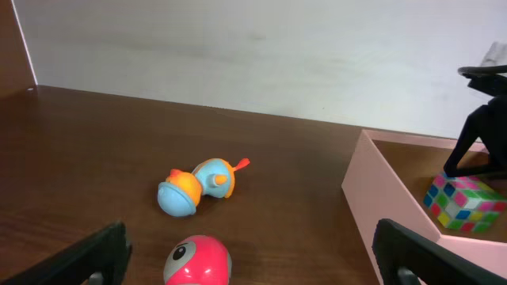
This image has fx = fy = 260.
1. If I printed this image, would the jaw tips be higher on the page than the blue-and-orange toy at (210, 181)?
No
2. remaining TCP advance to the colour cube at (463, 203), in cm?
Roughly 18.4 cm
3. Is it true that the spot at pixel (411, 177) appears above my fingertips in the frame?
Yes
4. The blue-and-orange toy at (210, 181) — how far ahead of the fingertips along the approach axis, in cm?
Roughly 20.3 cm
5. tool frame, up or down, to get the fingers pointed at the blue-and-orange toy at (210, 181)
Down
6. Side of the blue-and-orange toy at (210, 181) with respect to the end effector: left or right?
Left
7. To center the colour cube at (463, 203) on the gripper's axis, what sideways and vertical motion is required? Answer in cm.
26.5 cm to the right, 13.6 cm down
